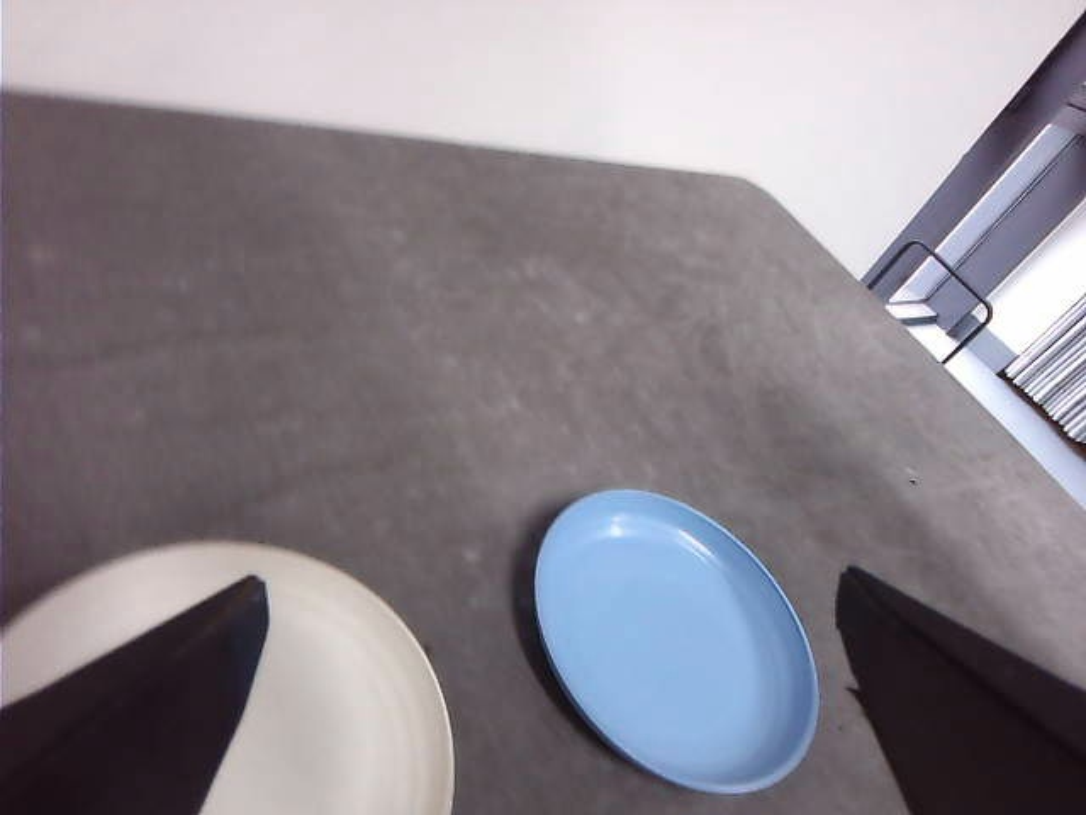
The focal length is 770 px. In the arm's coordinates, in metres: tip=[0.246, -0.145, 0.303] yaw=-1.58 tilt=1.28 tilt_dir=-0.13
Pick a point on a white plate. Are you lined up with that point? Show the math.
White plate: at (345, 730)
Spot straight below the gripper: below the picture
Offset right in the picture ≈ 0.001 m
Offset up in the picture ≈ 0.117 m
Picture right, in the arm's axes = (cos(yaw), sin(yaw)) = (cos(-1.58), sin(-1.58)) = (-0.009, -1.000)
Picture up, in the arm's axes = (-sin(yaw), cos(yaw)) = (1.000, -0.009)
Move = offset right · picture right + offset up · picture up = 0.001 · (-0.009, -1.000) + 0.117 · (1.000, -0.009) = (0.117, -0.002) m
Target = tip + move = (0.246, -0.145) + (0.117, -0.002) = (0.363, -0.147) m
Length of the move = √(0.117² + (-0.002)²) = 0.117 m
Lined up (within 0.02 m)? 0.117 ≥ 0.02, so no
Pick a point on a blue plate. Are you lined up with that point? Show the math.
Blue plate: at (676, 644)
Spot straight below the gripper: below the picture
Offset right in the picture ≈ 0.193 m
Offset up in the picture ≈ 0.216 m
Picture right, in the arm's axes = (cos(yaw), sin(yaw)) = (cos(-1.58), sin(-1.58)) = (-0.009, -1.000)
Picture up, in the arm's axes = (-sin(yaw), cos(yaw)) = (1.000, -0.009)
Move = offset right · picture right + offset up · picture up = 0.193 · (-0.009, -1.000) + 0.216 · (1.000, -0.009) = (0.214, -0.195) m
Target = tip + move = (0.246, -0.145) + (0.214, -0.195) = (0.460, -0.340) m
Length of the move = √(0.214² + (-0.195)²) = 0.290 m
Lined up (within 0.02 m)? 0.290 ≥ 0.02, so no
